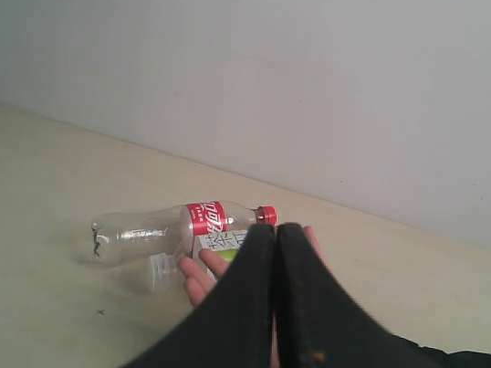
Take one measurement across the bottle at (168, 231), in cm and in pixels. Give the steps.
Actual span ≈ 23.8 cm
Edges: (93, 241), (276, 219)
Span in the image = √((276 - 93)² + (241 - 219)²) = 184 px
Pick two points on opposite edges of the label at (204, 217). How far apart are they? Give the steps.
Actual span ≈ 4.6 cm
Edges: (191, 220), (225, 214)
Span in the image = √((225 - 191)² + (220 - 214)²) = 35 px
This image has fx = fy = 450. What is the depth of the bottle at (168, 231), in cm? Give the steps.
Depth = focal length × actual span / span in the image = 450 × 23.8 / 184 = 58.2 cm
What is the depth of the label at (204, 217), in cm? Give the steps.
Depth = focal length × actual span / span in the image = 450 × 4.6 / 35 = 59.1 cm
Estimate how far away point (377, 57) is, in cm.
66.8
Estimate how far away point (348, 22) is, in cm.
66.6
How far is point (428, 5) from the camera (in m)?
0.62
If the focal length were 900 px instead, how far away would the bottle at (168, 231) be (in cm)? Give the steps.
Depth = focal length × actual span / span in the image = 900 × 23.8 / 184 = 116.4 cm
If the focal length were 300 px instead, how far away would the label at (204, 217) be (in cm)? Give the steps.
Depth = focal length × actual span / span in the image = 300 × 4.6 / 35 = 39.4 cm
